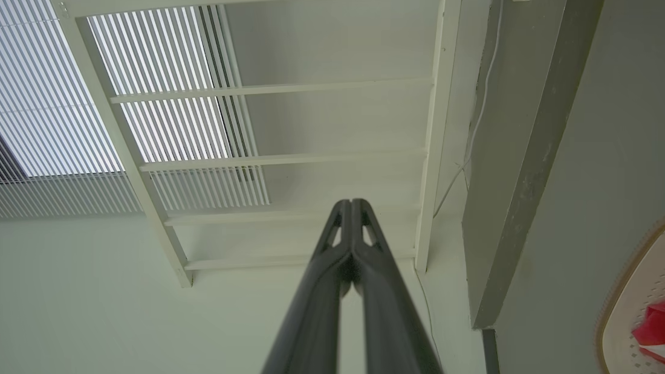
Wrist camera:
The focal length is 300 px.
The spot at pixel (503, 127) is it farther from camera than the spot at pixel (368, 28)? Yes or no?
no
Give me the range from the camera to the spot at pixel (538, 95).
around 60.0 cm
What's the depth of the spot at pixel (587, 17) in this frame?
around 50.8 cm
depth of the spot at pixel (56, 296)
around 113.9 cm
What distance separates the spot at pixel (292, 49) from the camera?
around 91.2 cm
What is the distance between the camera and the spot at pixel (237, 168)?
around 102.1 cm
